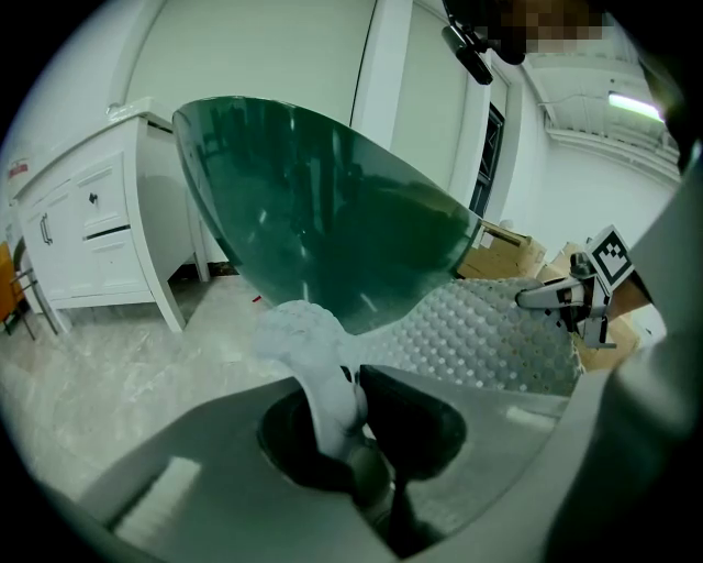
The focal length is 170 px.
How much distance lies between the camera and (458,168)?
1.055 meters

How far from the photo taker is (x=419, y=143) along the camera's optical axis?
0.982 meters

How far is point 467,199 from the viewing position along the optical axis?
1132mm

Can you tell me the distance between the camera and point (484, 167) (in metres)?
1.299

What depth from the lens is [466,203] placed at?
1.144m

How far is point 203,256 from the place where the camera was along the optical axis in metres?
0.420

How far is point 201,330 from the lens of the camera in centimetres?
24.0

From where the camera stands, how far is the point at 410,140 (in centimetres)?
95.6

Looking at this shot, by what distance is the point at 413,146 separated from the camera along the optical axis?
38.89 inches

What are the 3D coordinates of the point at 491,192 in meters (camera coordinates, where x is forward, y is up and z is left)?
(1.371, 0.982, -1.504)
